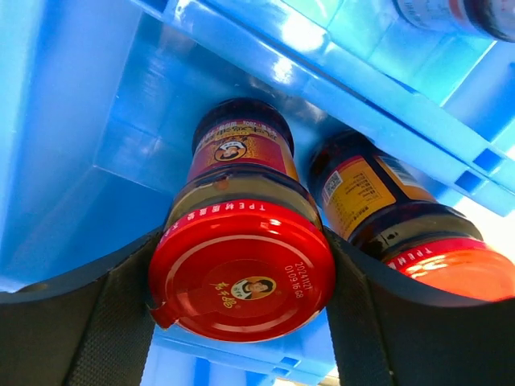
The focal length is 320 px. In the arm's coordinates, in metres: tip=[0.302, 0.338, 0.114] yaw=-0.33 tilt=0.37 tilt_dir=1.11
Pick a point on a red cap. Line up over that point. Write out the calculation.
Red cap: pixel (242, 271)
Spot straight below the gripper: (244, 232)
Gap right in the picture ≈ -0.001 m
Gap up in the picture ≈ 0.019 m (measured parallel to the ground, though from here the point appears below the landing spot)
Picture right, in the arm's axes = (cos(yaw), sin(yaw)) = (cos(-0.33), sin(-0.33)) = (0.946, -0.324)
Picture up, in the arm's axes = (-sin(yaw), cos(yaw)) = (0.324, 0.946)
Move = gap right × picture right + gap up × picture up = -0.001 × (0.946, -0.324) + 0.019 × (0.324, 0.946) = (0.005, 0.018) m
Target = tip + move = (0.302, 0.338) + (0.005, 0.018) = (0.307, 0.356) m
Length of the move = √(0.005² + 0.018²) = 0.019 m
Lined up already (within 0.02 m)? 0.019 < 0.02, so yes
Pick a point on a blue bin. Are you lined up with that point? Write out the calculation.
Blue bin: pixel (109, 84)
Spot straight below the gripper: (244, 232)
Gap right in the picture ≈ -0.078 m
Gap up in the picture ≈ 0.054 m
Picture right, in the arm's axes = (cos(yaw), sin(yaw)) = (cos(-0.33), sin(-0.33)) = (0.946, -0.324)
Picture up, in the arm's axes = (-sin(yaw), cos(yaw)) = (0.324, 0.946)
Move = gap right × picture right + gap up × picture up = -0.078 × (0.946, -0.324) + 0.054 × (0.324, 0.946) = (-0.056, 0.076) m
Target = tip + move = (0.302, 0.338) + (-0.056, 0.076) = (0.246, 0.414) m
Length of the move = √((-0.056)² + 0.076²) = 0.094 m
Lined up (within 0.02 m)? 0.094 ≥ 0.02, so no
